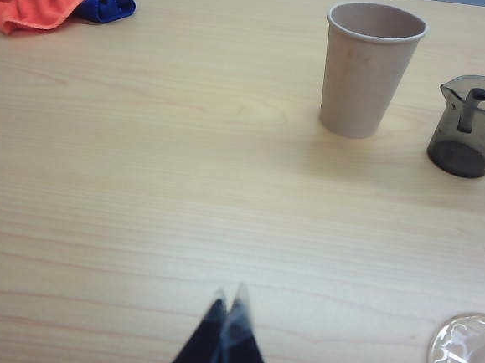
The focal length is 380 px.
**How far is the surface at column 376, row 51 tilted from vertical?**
roughly 7°

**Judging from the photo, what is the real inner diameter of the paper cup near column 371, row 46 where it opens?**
roughly 6.7 cm

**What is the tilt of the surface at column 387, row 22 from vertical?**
roughly 21°

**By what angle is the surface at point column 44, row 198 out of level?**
roughly 0°

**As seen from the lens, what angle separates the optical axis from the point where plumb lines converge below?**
roughly 45°

